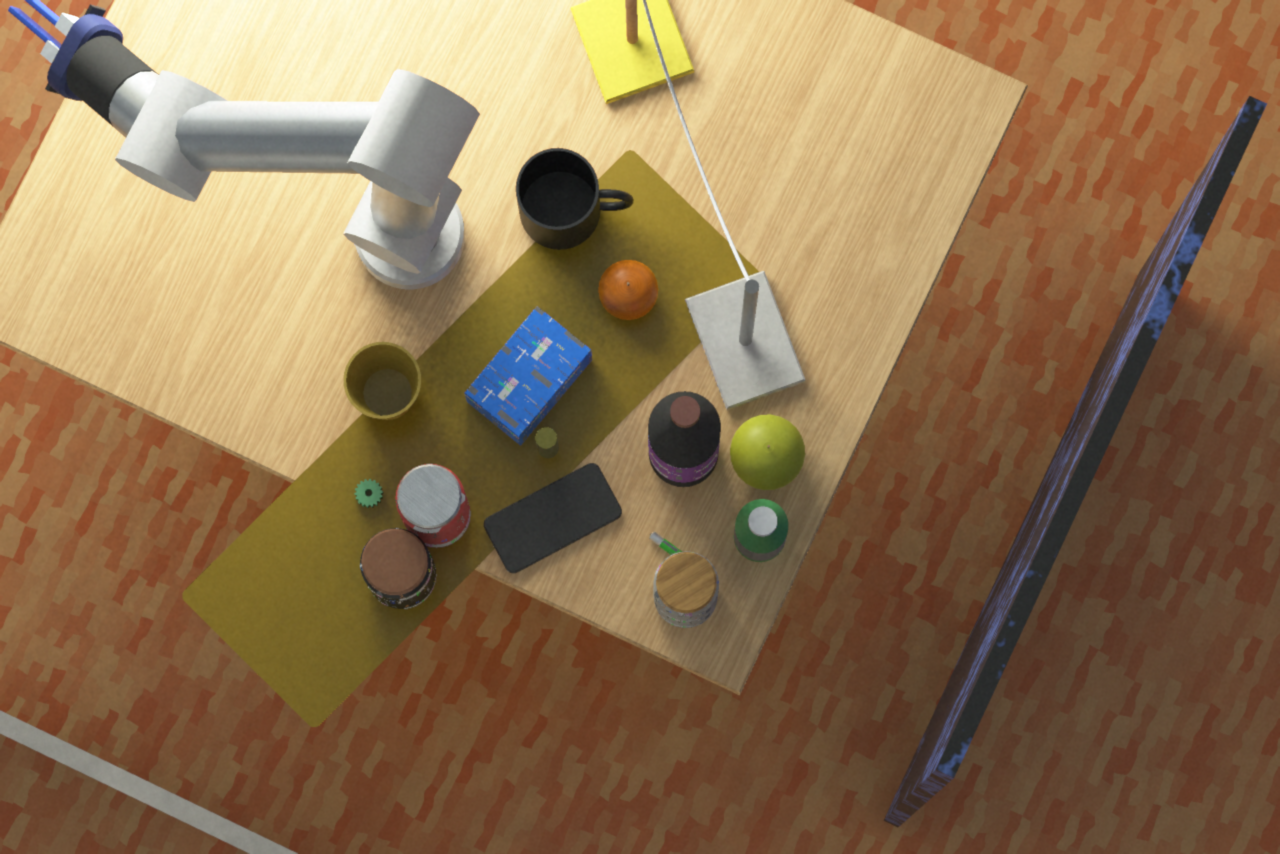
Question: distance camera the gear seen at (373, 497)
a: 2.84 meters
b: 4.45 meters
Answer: b

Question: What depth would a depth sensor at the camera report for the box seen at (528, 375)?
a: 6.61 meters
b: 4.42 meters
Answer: b

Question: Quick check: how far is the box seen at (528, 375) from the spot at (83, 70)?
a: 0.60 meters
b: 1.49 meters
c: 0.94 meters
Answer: a

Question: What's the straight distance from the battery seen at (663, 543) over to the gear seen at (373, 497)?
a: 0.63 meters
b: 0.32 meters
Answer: b

